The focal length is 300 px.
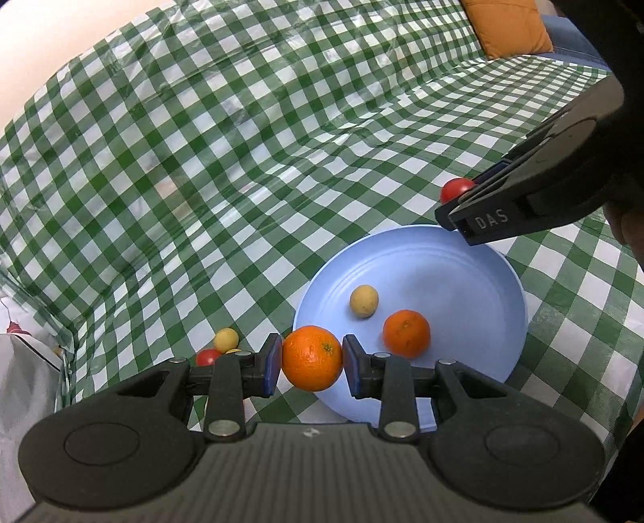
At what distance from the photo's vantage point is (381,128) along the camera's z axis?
523 mm

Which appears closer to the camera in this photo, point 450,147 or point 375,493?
point 375,493

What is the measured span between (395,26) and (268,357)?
0.824 metres

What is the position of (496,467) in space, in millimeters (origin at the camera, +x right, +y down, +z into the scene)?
(36, 39, 40)

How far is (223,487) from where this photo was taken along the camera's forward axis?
4.1 centimetres

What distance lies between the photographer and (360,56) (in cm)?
55.7

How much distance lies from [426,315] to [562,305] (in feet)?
0.439

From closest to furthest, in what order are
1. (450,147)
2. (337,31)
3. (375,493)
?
(375,493), (450,147), (337,31)

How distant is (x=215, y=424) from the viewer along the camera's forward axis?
6.1 centimetres

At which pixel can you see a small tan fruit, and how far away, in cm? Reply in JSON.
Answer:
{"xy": [364, 301], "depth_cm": 26.4}

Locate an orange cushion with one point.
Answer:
(511, 28)

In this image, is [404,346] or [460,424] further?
[404,346]

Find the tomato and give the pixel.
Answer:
(455, 188)

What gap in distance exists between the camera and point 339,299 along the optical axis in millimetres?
296

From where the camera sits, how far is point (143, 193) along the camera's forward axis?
1.541 ft

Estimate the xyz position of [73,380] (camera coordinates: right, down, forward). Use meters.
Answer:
(-0.411, 0.193, 0.358)

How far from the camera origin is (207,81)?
45.6cm

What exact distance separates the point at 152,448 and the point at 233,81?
1.968 ft

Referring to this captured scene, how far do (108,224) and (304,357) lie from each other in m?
0.494

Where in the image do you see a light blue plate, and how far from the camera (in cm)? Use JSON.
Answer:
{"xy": [462, 281], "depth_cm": 25.7}

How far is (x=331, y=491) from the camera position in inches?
1.66
